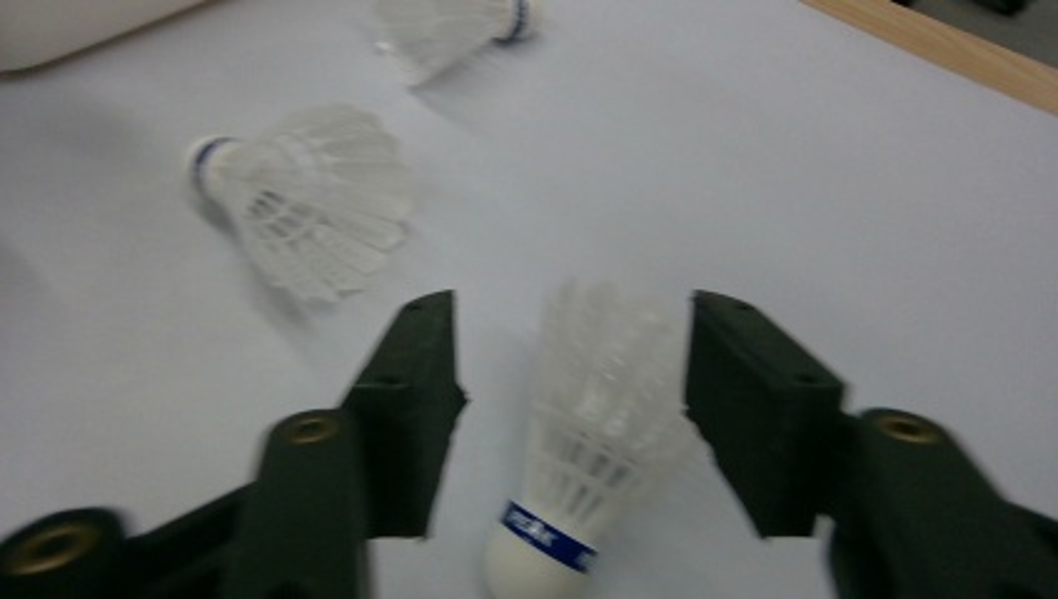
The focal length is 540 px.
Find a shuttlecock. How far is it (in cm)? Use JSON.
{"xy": [595, 425], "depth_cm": 16.2}
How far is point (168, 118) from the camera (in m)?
0.233
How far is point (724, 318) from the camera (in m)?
0.090
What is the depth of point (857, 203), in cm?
22.8
